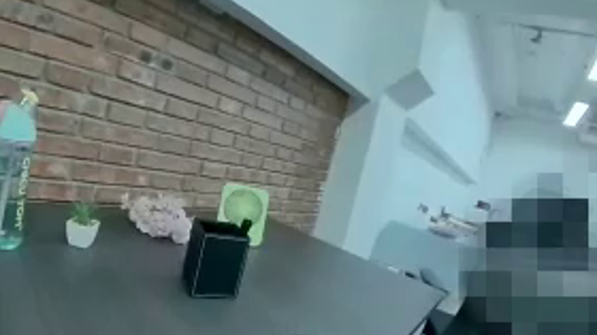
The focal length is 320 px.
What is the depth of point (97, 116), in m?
0.781
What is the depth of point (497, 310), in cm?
12.7
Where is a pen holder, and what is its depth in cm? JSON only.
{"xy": [214, 254], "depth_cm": 53.1}
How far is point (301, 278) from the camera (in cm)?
75.0
